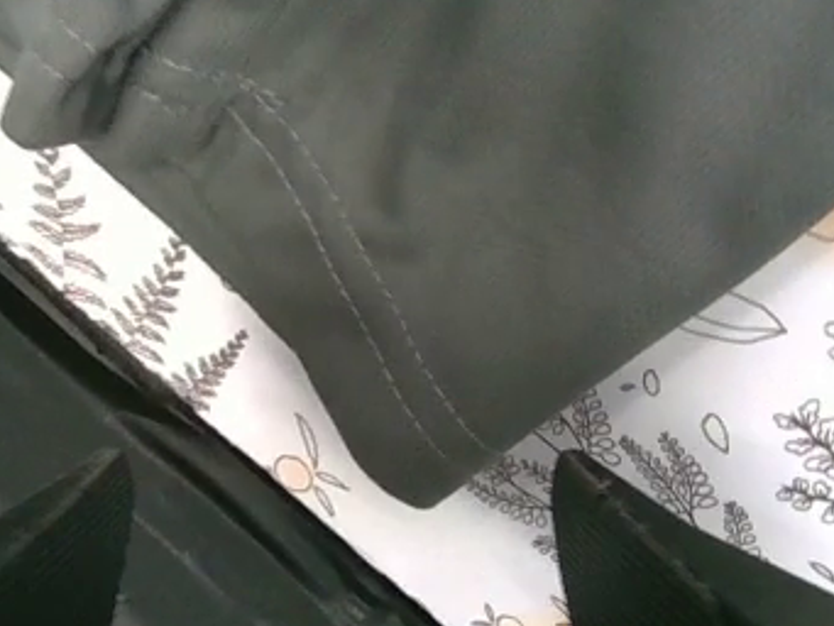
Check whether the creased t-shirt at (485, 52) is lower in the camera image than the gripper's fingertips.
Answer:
no
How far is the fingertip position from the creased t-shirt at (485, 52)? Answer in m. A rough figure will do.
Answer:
0.07
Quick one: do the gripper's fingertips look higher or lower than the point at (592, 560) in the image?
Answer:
higher
